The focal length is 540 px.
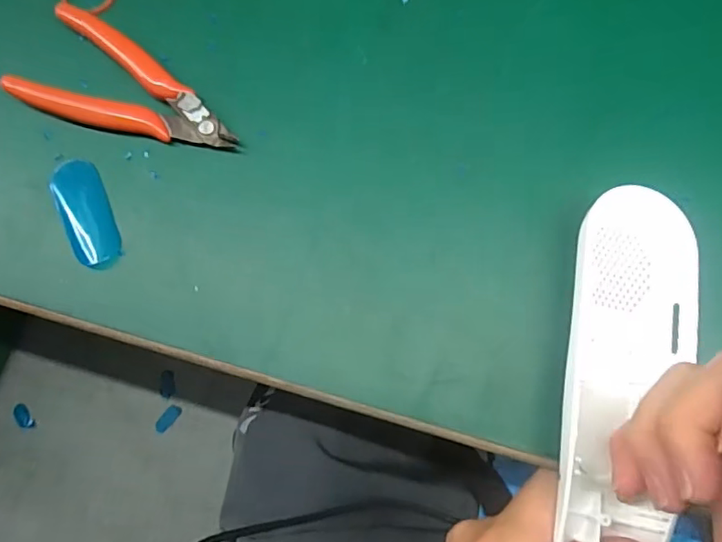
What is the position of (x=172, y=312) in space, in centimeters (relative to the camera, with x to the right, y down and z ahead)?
(-9.1, 2.0, 25.5)

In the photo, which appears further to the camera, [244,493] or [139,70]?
[244,493]

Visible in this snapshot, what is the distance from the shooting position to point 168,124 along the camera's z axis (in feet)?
0.878

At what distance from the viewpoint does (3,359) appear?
1046mm

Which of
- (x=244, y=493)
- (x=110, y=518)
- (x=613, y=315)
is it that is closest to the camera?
(x=613, y=315)

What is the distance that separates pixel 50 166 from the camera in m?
0.268

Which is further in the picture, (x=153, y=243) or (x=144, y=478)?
(x=144, y=478)

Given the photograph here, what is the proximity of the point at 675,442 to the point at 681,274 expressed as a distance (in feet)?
0.299

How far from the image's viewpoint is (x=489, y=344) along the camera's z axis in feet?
0.834

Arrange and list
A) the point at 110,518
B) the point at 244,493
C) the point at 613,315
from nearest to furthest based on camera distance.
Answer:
the point at 613,315
the point at 244,493
the point at 110,518

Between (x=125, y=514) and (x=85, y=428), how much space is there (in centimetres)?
17.0

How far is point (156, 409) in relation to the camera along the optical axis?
99.3cm

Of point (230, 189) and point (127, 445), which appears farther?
point (127, 445)

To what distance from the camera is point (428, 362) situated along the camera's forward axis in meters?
0.252

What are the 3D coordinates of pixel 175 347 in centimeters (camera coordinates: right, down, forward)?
(-8.8, 3.6, 25.4)

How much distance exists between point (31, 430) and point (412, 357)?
1022 mm

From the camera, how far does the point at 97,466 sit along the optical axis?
0.988 m

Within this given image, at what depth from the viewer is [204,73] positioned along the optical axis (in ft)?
0.899

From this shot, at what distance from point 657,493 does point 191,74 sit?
272 millimetres

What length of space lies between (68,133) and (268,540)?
1.020ft

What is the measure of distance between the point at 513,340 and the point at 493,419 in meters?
0.037

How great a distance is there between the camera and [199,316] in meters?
0.255

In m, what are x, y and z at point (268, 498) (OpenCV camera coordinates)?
(-0.074, 0.180, 0.430)
